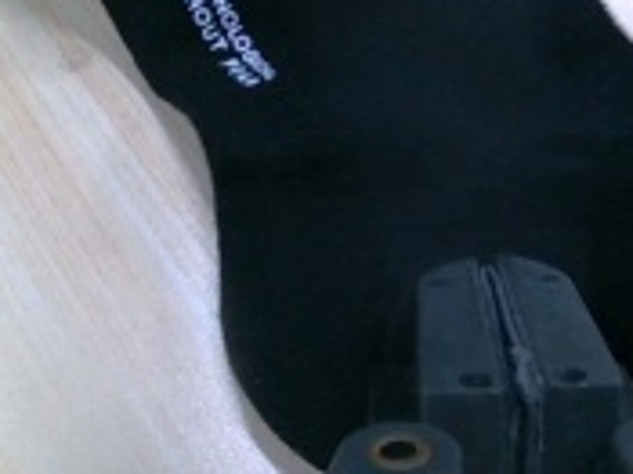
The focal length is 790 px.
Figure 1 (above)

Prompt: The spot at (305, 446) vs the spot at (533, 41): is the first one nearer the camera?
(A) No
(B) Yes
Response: (B) Yes

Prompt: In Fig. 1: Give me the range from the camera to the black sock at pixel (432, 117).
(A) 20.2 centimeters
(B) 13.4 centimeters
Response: (B) 13.4 centimeters

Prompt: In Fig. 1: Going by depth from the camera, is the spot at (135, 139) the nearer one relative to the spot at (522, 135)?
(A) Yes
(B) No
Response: (B) No

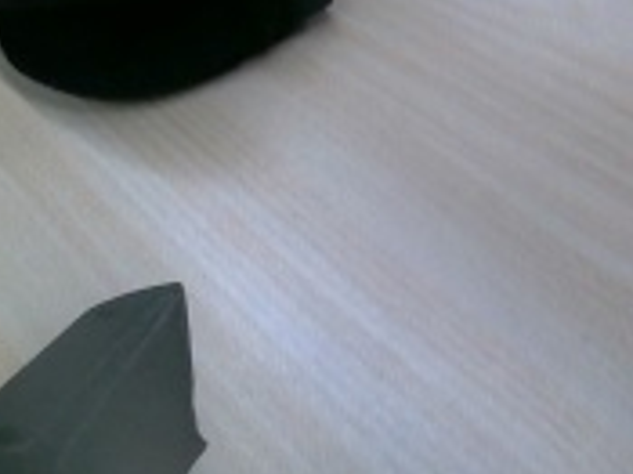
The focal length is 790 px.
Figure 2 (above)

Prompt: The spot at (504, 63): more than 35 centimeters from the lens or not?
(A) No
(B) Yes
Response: (A) No

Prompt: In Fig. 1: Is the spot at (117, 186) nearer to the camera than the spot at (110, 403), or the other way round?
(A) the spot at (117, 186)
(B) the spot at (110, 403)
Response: (B) the spot at (110, 403)

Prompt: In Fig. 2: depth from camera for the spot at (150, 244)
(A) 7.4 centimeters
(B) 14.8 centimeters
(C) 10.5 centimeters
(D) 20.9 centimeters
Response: (B) 14.8 centimeters

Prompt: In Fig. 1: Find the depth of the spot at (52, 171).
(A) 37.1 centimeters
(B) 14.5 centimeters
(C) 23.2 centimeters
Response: (B) 14.5 centimeters

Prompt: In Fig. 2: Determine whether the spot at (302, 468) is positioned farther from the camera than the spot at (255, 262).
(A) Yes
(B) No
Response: (B) No

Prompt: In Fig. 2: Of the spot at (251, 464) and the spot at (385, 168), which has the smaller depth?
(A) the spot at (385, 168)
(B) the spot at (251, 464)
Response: (B) the spot at (251, 464)

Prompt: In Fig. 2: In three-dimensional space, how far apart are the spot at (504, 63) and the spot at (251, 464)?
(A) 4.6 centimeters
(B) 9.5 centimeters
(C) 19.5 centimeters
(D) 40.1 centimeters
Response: (B) 9.5 centimeters

